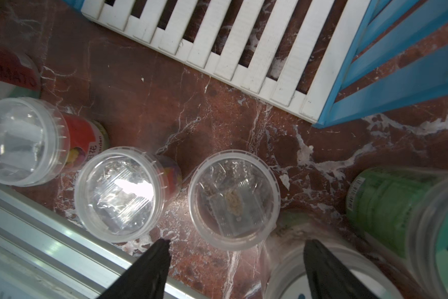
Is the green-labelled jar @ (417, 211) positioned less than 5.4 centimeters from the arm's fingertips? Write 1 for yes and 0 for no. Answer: 0
